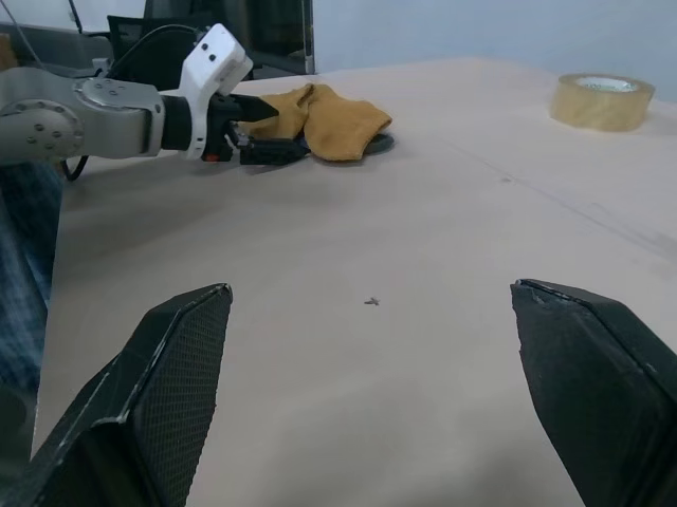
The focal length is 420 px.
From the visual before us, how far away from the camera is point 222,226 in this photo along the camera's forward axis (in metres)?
0.315

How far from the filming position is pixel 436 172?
1.286 ft

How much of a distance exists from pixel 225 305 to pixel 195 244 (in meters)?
0.213

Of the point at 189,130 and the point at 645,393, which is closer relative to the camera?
the point at 645,393

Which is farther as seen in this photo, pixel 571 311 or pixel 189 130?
pixel 189 130

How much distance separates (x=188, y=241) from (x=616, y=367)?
281mm

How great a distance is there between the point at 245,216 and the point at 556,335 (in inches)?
10.86

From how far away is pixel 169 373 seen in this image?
0.217 ft

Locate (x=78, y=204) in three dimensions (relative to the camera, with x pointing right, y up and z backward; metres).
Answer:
(-0.213, 0.042, -0.345)

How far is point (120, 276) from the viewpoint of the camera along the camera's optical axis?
10.68 inches

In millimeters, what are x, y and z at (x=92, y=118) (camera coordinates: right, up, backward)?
(-179, 102, -307)

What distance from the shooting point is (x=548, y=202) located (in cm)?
34.4

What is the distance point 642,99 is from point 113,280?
569mm

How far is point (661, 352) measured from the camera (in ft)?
0.206

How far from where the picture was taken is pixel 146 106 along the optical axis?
33.3 cm

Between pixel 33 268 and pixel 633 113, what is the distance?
3.262 ft

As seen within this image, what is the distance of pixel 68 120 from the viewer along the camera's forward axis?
0.973 ft

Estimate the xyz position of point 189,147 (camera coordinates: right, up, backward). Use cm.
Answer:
(-12.6, 9.5, -36.6)

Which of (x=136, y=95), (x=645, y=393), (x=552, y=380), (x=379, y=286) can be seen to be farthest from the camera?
(x=136, y=95)

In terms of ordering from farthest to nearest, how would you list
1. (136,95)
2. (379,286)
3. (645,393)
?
(136,95)
(379,286)
(645,393)

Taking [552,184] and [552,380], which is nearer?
[552,380]

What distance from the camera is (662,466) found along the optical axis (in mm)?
57

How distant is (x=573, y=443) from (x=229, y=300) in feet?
0.250
